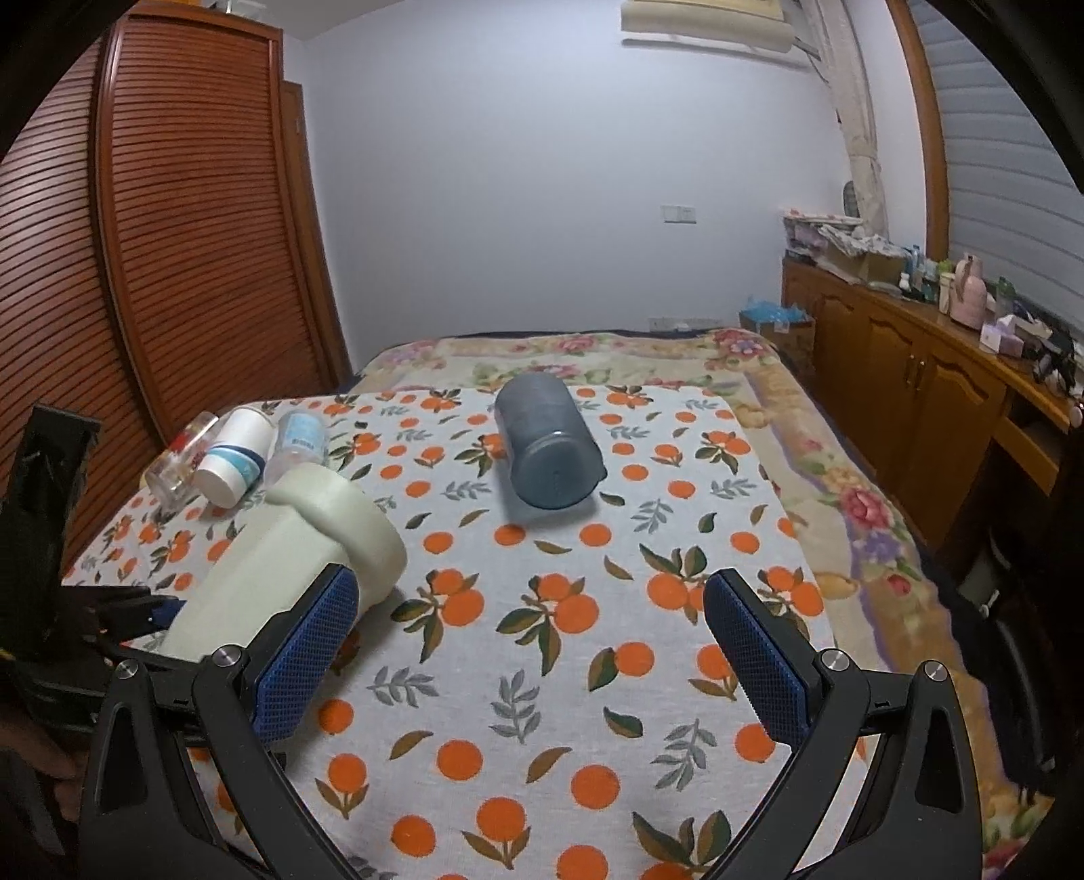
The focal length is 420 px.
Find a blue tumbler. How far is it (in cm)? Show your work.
Pixel: (549, 440)
Opposite edges: (506, 452), (589, 428)
Apparent size = sqrt((589 - 506)^2 + (452 - 428)^2) = 86 px
Real size ≈ 5.9 cm
Distance from the camera = focal length * real size / apparent size = 420 * 5.9 / 86 = 28.8 cm
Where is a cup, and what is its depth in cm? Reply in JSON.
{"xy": [298, 548], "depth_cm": 17.0}
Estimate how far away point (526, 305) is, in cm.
220.1
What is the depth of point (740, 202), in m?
1.701
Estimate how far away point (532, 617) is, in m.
0.218
